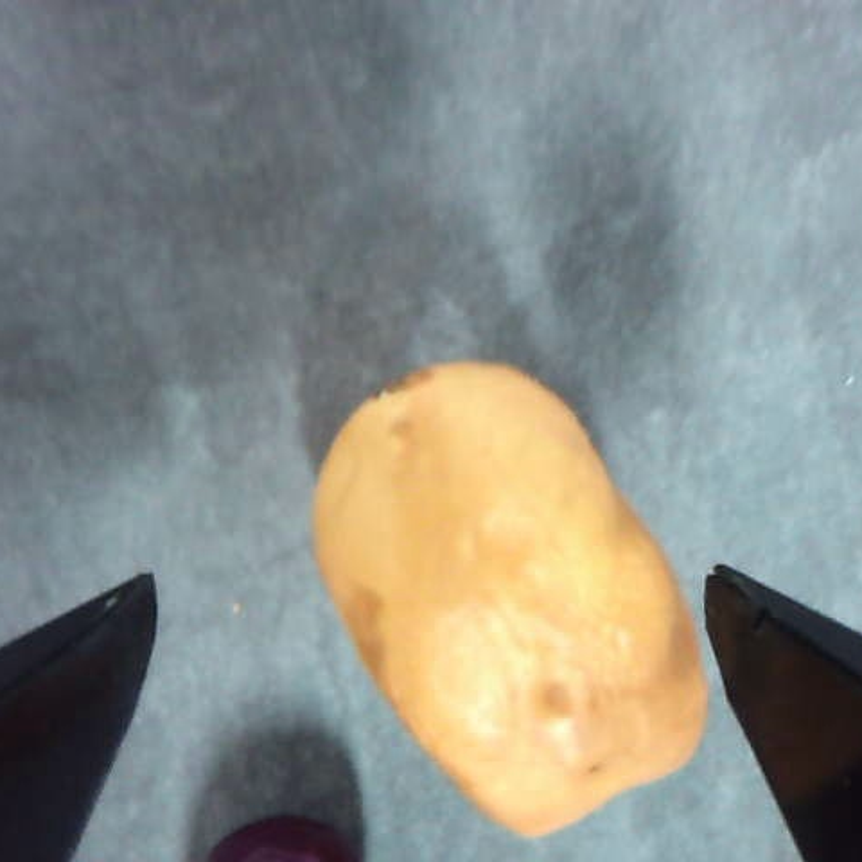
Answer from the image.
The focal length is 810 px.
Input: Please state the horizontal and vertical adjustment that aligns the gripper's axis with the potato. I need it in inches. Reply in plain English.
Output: The end effector points straight at the potato after shifting 0.5 inches right and 0.0 inches up.
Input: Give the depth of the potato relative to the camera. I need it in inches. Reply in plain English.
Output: The range from the camera to the potato is 5.2 inches.
